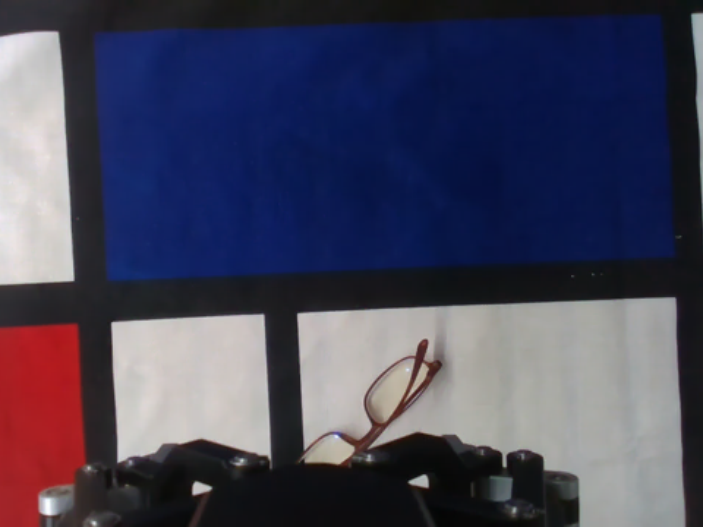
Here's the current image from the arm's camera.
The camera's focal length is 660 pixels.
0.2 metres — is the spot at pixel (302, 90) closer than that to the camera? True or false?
false
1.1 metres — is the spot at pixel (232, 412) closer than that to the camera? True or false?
true
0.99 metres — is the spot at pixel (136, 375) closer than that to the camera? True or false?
true
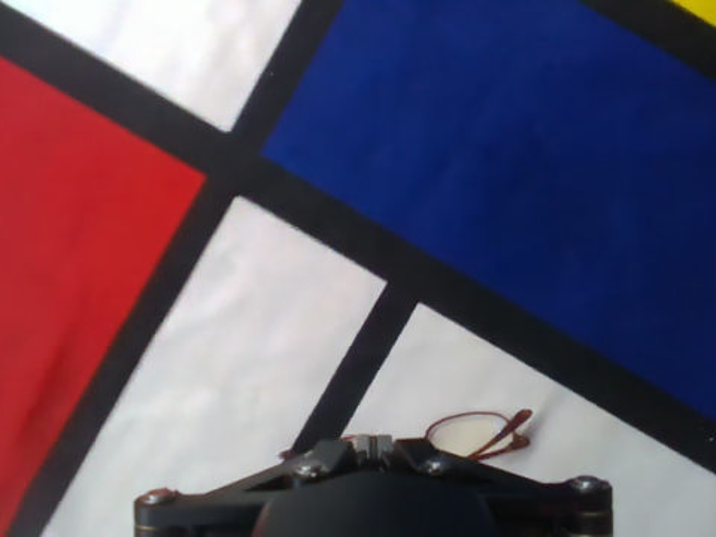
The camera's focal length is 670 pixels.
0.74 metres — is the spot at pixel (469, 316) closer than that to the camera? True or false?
true
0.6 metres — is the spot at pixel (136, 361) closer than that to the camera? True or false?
true
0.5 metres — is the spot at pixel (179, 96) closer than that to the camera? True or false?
true
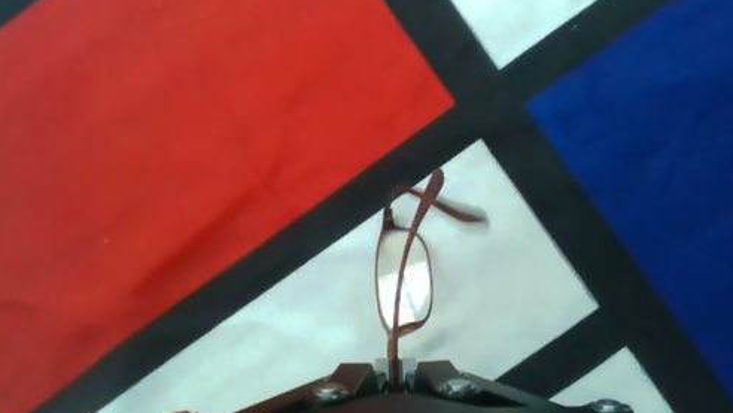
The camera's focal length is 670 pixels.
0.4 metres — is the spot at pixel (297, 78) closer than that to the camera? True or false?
true
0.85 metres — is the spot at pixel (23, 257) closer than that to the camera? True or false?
true
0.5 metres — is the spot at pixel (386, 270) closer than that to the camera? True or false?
true
